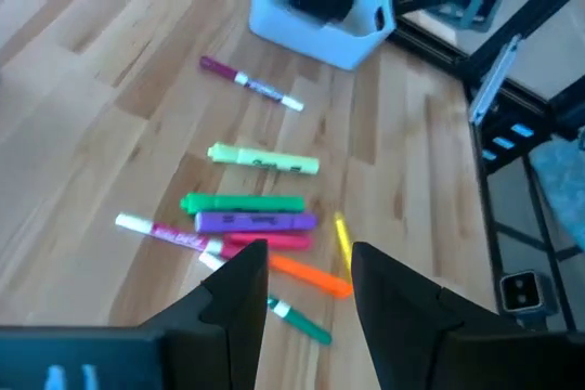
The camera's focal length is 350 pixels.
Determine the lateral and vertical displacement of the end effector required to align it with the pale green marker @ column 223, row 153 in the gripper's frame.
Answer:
It's 3 in to the left and 1 in down.
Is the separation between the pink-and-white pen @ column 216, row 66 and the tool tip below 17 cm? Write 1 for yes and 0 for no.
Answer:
0
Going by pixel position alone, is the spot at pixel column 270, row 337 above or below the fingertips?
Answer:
The spot at pixel column 270, row 337 appears below the fingertips in the 2D image.
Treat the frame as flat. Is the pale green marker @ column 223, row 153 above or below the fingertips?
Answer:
The pale green marker @ column 223, row 153 appears above the fingertips in the frame.
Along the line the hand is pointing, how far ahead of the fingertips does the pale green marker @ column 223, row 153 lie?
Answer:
Close to 10 in.
